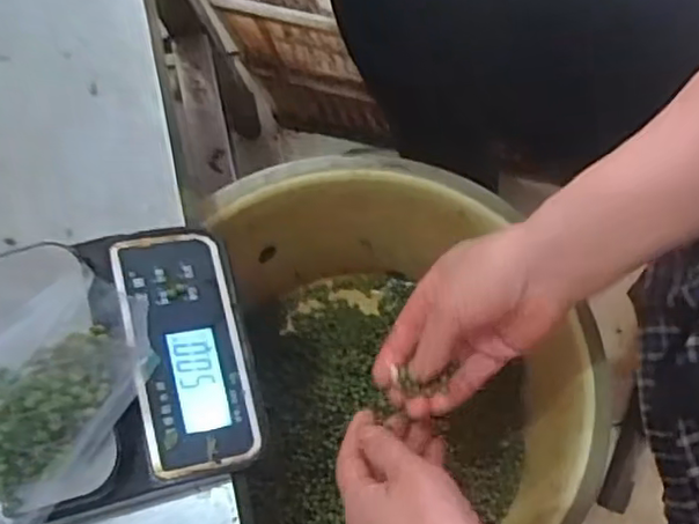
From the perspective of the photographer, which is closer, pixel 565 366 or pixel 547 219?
pixel 547 219

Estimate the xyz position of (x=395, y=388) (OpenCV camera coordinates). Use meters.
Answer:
(0.030, 0.080, 0.451)

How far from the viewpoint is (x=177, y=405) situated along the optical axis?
431mm

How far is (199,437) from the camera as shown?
0.423 meters

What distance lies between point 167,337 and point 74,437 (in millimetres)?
80

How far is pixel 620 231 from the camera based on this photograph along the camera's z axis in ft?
1.249

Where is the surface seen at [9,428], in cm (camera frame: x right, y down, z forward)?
(-16.2, 8.4, 38.0)

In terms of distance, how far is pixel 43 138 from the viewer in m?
0.544

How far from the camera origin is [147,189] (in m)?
0.508

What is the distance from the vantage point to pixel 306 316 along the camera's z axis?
70.6 cm

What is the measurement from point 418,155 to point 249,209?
0.141m

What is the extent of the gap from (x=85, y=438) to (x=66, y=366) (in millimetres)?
38

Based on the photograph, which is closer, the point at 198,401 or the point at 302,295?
the point at 198,401

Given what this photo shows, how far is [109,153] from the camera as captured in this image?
52.8cm

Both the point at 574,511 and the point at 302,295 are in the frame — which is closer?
the point at 574,511

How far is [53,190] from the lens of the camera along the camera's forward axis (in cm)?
52.7

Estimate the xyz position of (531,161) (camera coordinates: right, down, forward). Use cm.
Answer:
(15.1, -8.0, 59.5)

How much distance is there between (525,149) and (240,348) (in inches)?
11.12

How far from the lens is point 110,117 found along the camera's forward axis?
539 mm

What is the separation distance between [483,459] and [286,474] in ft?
0.559

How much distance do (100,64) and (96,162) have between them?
71mm

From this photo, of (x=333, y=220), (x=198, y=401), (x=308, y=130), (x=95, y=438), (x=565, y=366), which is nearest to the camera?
(x=95, y=438)

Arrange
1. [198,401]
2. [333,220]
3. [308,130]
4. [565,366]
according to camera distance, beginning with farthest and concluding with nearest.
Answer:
[308,130] > [333,220] > [565,366] > [198,401]
